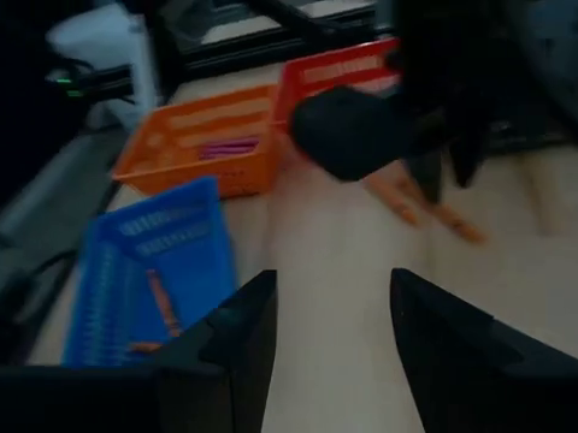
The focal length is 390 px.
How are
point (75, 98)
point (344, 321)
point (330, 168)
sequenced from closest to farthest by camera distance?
1. point (330, 168)
2. point (344, 321)
3. point (75, 98)

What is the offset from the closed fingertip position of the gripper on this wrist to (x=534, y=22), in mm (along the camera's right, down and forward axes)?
(85, -97, 44)

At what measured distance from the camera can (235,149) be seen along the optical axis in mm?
430

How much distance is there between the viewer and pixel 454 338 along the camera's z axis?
0.227 feet

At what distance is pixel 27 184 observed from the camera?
82.71 inches

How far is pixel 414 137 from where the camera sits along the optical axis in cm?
20.1

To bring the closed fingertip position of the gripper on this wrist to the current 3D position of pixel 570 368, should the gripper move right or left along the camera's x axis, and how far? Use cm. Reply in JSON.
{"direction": "right", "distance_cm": 2.7}

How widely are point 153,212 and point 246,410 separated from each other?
0.955 feet

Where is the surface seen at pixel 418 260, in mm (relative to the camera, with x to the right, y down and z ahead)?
(94, 32, 281)

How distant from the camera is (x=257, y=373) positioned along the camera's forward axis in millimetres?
79

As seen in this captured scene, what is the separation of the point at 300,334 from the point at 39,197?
2169 millimetres

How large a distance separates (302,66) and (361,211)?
17.2 centimetres

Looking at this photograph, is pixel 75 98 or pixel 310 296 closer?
pixel 310 296

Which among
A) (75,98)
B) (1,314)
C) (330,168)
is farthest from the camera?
(75,98)

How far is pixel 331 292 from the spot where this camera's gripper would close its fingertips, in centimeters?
18.0

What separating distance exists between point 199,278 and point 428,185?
197mm

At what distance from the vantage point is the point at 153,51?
21.36 inches

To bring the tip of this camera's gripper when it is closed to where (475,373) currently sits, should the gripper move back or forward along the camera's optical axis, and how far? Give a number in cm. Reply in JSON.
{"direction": "back", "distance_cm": 4.6}

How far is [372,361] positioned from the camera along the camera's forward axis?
0.799 feet

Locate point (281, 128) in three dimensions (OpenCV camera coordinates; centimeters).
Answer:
(-0.7, -8.4, 37.2)

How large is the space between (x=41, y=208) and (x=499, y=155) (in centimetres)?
212.5

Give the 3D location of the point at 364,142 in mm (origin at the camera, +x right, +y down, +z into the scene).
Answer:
(36, -35, 187)

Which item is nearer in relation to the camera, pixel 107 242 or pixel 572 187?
pixel 572 187

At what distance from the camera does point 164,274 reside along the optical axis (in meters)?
0.34

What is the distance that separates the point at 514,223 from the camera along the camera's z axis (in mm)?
276

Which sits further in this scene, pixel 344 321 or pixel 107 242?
pixel 107 242

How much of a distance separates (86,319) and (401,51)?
264 millimetres
